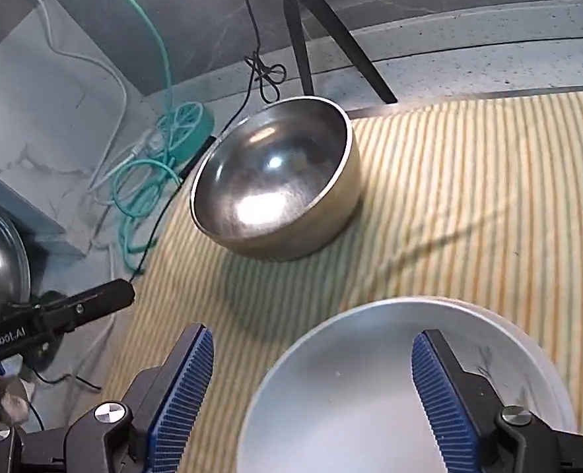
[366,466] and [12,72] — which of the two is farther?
[12,72]

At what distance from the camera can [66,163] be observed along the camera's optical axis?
1.859 feet

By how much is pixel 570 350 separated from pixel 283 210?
249 mm

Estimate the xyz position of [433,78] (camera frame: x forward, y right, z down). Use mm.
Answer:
(427, 163, -183)

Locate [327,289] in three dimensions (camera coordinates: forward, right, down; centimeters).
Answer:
(30.6, 2.7, 4.0)

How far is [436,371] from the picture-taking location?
9.6cm

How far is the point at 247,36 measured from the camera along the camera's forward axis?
20.75 inches

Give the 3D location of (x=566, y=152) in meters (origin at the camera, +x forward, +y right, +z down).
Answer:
(0.263, 0.215, -0.066)

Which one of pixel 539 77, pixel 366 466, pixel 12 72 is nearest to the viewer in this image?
pixel 366 466

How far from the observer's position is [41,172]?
1.739 feet

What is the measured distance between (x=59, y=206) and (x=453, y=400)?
2.061 feet

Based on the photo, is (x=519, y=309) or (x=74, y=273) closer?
(x=519, y=309)

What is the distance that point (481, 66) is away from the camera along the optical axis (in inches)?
15.77

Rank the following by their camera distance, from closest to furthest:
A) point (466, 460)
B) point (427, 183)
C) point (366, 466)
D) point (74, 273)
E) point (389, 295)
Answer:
point (466, 460) → point (366, 466) → point (389, 295) → point (427, 183) → point (74, 273)

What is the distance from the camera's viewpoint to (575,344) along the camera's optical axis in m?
0.198

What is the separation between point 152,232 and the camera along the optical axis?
0.496 metres

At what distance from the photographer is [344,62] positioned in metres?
0.507

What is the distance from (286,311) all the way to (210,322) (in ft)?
0.255

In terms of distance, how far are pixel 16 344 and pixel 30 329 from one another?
0.037ft

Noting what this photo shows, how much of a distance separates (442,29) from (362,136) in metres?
0.191

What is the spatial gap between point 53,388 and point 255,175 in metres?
0.409

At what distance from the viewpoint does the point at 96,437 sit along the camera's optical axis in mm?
67

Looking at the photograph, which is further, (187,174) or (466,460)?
(187,174)
